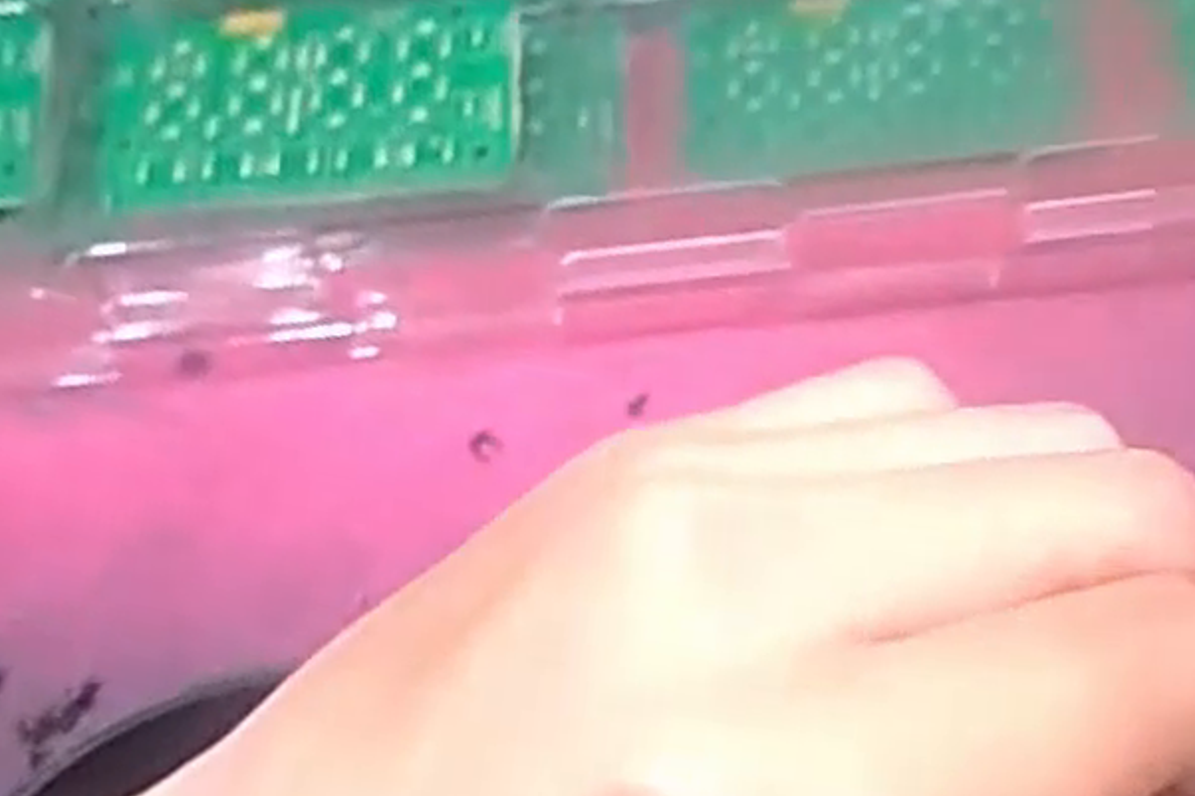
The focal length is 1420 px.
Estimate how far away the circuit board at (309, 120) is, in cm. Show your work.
Edges: (97, 117), (521, 91)
Real size ~ 9.6 cm
Apparent size = sqrt((521 - 97)**2 + (117 - 91)**2) = 425 px
Depth = focal length * real size / apparent size = 1420 * 9.6 / 425 = 32.1 cm
